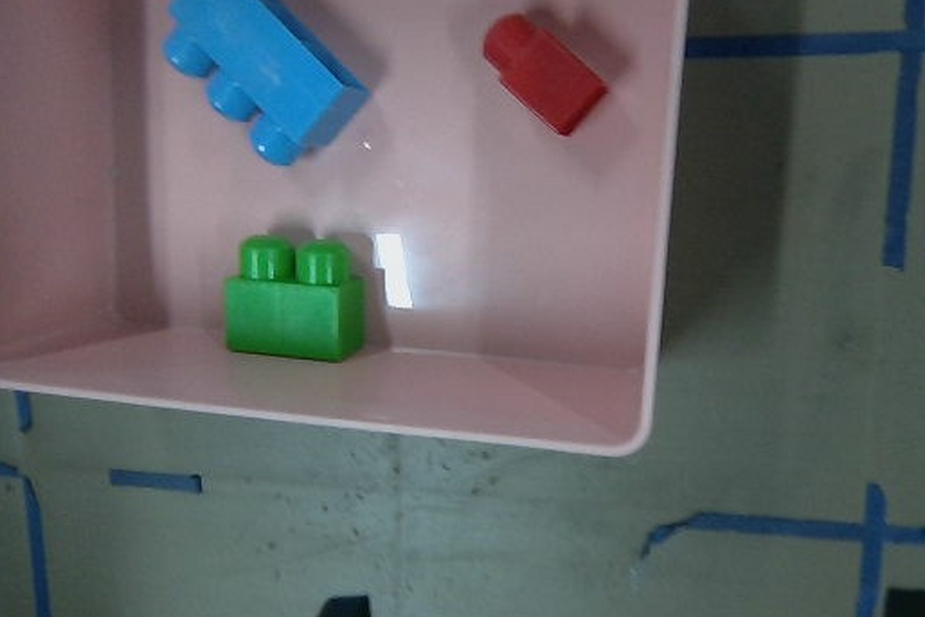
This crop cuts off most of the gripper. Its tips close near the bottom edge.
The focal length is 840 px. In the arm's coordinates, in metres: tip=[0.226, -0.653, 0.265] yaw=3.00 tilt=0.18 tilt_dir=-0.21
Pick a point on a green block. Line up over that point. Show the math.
Green block: at (292, 304)
Where the gripper would land: (682, 370)
Offset right in the picture ≈ -0.190 m
Offset up in the picture ≈ 0.039 m
Picture right, in the arm's axes = (cos(yaw), sin(yaw)) = (cos(3.00), sin(3.00)) = (-0.990, 0.141)
Picture up, in the arm's axes = (-sin(yaw), cos(yaw)) = (-0.141, -0.990)
Move = offset right * picture right + offset up * picture up = -0.190 * (-0.990, 0.141) + 0.039 * (-0.141, -0.990) = (0.183, -0.065) m
New position = tip + move = (0.226, -0.653) + (0.183, -0.065) = (0.409, -0.718) m
Distance to move = sqrt(0.183^2 + (-0.065)^2) = 0.194 m
Lined up already (within 0.02 m)? 0.194 >= 0.02, so no
